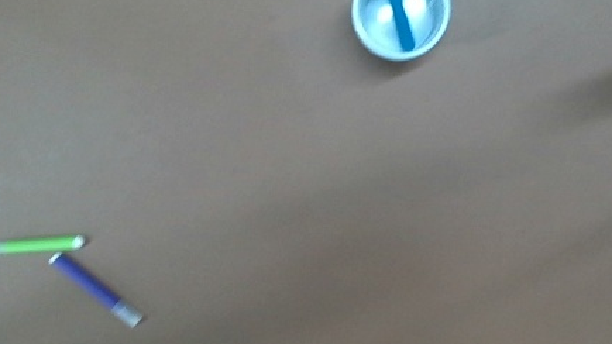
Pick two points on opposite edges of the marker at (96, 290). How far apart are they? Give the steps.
True size: about 13.2 cm
Edge pixels: (53, 255), (137, 322)
Apparent size = sqrt((137 - 53)^2 + (322 - 255)^2) = 107 px
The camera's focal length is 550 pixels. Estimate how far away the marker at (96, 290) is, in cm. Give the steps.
Distance from the camera = focal length * true size / apparent size = 550 * 13.2 / 107 = 67.9 cm
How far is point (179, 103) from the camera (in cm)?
63.8
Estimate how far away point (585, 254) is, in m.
0.641
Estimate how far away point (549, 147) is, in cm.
61.9
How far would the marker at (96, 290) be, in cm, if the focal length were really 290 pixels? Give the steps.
Distance from the camera = focal length * true size / apparent size = 290 * 13.2 / 107 = 35.8 cm
